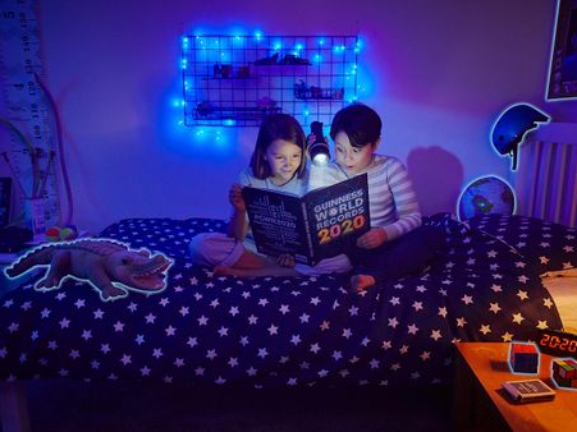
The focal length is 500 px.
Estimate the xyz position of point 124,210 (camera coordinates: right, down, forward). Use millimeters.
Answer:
(-896, -31, 2741)

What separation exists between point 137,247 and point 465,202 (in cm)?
163

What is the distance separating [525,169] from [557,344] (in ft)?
4.52

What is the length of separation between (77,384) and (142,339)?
0.66 meters

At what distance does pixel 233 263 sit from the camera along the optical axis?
5.93 feet

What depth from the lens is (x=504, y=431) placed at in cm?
116

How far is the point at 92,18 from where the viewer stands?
2.50m

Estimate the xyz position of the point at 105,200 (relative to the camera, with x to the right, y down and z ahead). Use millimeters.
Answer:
(-991, -87, 2712)

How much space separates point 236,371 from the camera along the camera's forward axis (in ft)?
5.05

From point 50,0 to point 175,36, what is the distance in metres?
0.63

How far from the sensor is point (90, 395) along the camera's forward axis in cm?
191

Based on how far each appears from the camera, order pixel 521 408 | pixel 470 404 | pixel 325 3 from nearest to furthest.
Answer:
pixel 521 408
pixel 470 404
pixel 325 3

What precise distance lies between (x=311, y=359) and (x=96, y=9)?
6.65 feet

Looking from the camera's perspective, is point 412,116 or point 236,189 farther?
point 412,116

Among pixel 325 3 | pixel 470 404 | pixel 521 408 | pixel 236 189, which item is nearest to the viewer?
pixel 521 408

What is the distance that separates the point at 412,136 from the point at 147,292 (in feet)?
5.57

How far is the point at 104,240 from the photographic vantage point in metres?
1.76

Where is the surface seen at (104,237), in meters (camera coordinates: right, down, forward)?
(-0.83, 0.09, 2.24)

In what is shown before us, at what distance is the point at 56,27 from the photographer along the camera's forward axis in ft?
8.22

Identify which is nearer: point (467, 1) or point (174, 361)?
point (174, 361)

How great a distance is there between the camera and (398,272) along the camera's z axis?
177cm

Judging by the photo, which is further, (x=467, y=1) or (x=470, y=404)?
(x=467, y=1)

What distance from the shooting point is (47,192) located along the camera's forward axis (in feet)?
8.74
